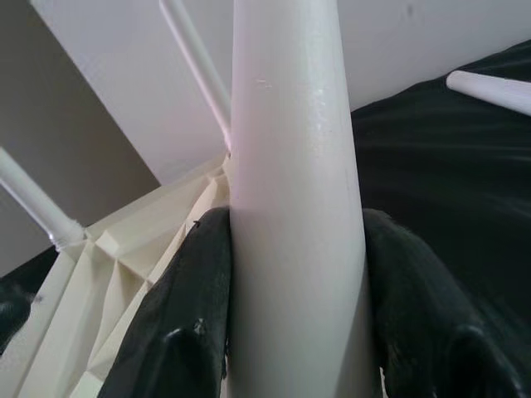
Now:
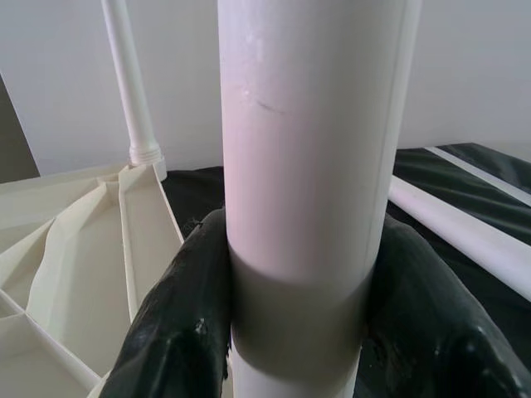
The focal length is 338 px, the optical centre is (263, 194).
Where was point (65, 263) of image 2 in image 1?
hidden
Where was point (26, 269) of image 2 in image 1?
hidden
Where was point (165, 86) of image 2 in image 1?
hidden
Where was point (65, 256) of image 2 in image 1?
hidden
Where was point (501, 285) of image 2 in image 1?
out of view
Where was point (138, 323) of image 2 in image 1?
on the gripper
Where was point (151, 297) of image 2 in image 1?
on the gripper
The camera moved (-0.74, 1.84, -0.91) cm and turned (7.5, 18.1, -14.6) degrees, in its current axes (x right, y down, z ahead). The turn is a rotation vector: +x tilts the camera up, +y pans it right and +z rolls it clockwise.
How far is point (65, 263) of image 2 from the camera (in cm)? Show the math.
Match in image 1: hidden, so can't triangulate
Estimated depth ≈ 33.3 cm
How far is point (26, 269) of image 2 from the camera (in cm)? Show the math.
Match in image 1: hidden, so can't triangulate
Estimated depth ≈ 32.8 cm
